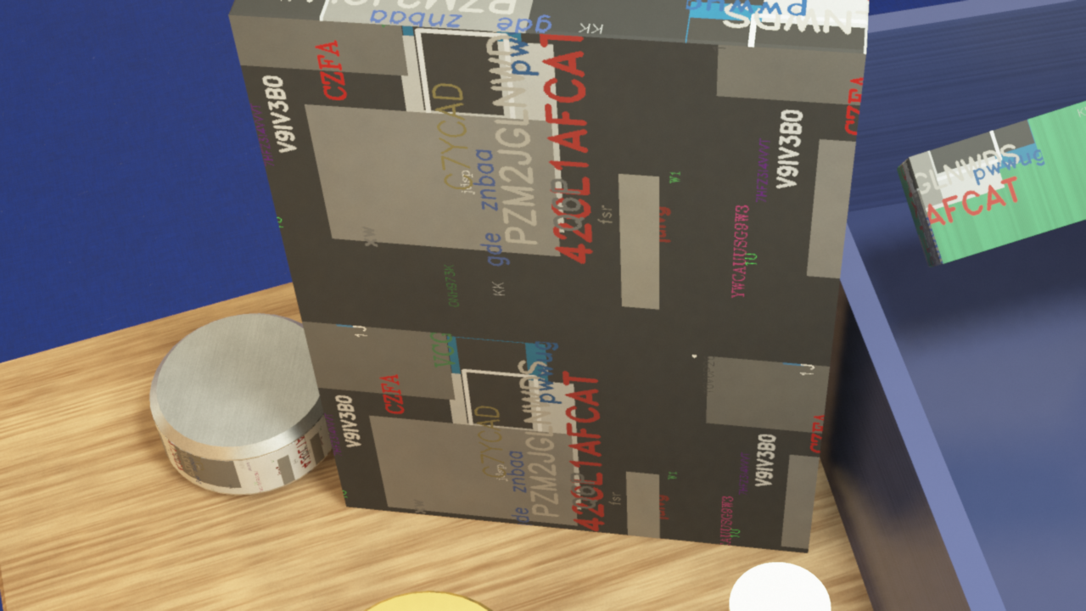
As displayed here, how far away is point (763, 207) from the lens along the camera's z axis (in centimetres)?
59.4

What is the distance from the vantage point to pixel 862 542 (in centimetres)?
72.9

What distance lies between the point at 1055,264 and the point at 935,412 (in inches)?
4.48

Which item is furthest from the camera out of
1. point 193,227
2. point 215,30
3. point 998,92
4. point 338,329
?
point 215,30

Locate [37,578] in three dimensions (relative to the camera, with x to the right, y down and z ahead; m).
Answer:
(-0.222, 0.120, 0.762)

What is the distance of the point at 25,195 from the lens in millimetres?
2276

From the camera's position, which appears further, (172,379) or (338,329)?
(172,379)

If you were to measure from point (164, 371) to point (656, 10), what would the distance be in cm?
33.9

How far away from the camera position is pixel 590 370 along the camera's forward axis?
67.6 cm

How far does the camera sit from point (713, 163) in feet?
1.910

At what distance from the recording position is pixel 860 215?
0.876 m

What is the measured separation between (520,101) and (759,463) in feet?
0.686

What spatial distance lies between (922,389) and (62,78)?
6.129 ft

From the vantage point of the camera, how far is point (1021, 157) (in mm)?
707

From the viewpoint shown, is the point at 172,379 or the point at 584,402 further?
the point at 172,379

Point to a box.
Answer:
(567, 250)

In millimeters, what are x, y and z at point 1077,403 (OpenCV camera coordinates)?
(244, 45, 792)

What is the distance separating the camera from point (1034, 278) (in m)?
0.843
